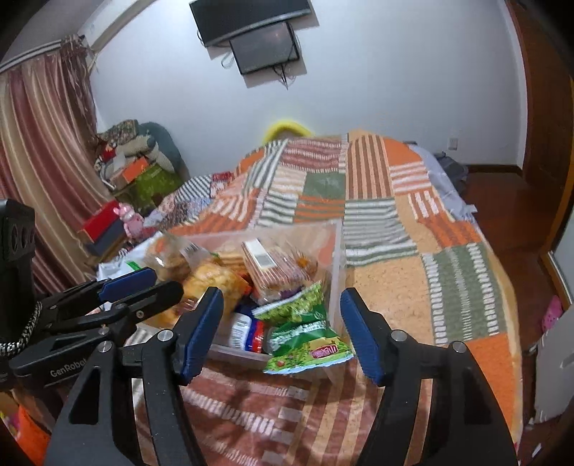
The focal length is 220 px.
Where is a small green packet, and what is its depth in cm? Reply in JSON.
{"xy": [304, 308], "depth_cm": 14.9}
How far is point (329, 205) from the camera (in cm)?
51.9
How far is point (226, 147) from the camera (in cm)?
155.3
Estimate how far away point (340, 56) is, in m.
0.997
